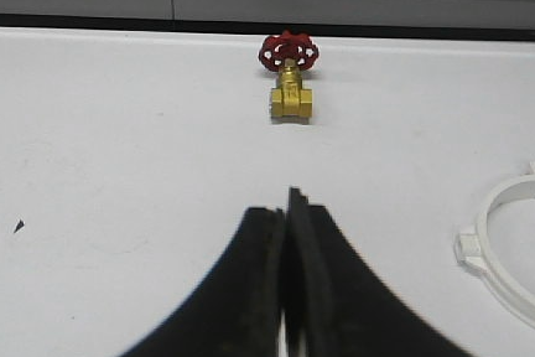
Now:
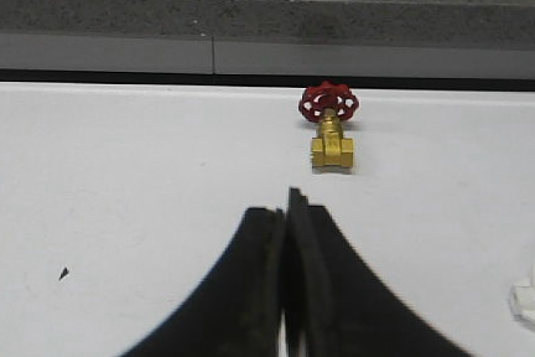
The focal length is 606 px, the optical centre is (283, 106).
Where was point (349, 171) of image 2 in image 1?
[308, 121]
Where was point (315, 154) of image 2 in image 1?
[274, 104]
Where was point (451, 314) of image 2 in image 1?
[399, 261]
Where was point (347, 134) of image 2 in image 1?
[306, 84]
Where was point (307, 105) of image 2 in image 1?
[267, 55]
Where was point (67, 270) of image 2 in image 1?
[22, 223]
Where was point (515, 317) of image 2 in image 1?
[459, 263]
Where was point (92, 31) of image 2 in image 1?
out of view
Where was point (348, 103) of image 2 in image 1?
[308, 53]
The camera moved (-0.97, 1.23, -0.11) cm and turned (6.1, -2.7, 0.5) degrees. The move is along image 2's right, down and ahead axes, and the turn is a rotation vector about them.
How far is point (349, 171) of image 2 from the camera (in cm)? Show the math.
Same point in image 1: (308, 121)
Lens distortion: small
Corrected for the turn = (308, 121) rotated by (-6.1, 2.7, -0.5) degrees = (337, 186)
Shift in y = 186 - 171 = 15 px
Pixels from centre = 186 - 106 = 80 px
Depth = (focal length * move down - pixels from centre * move ahead) / shift = (606 * 1.23 - 80 * (-0.11)) / 15 = (745.38 - (-8.8)) / 15 = 754.18 / 15 = 50.3 cm
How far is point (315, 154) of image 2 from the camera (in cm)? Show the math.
Same point in image 1: (274, 104)
Lens distortion: small
Corrected for the turn = (274, 104) rotated by (-6.1, 2.7, -0.5) degrees = (303, 169)
Shift in y = 169 - 154 = 15 px
Pixels from centre = 169 - 106 = 63 px
Depth = (focal length * move down - pixels from centre * move ahead) / shift = (606 * 1.23 - 63 * (-0.11)) / 15 = (745.38 - (-6.93)) / 15 = 752.31 / 15 = 50.2 cm
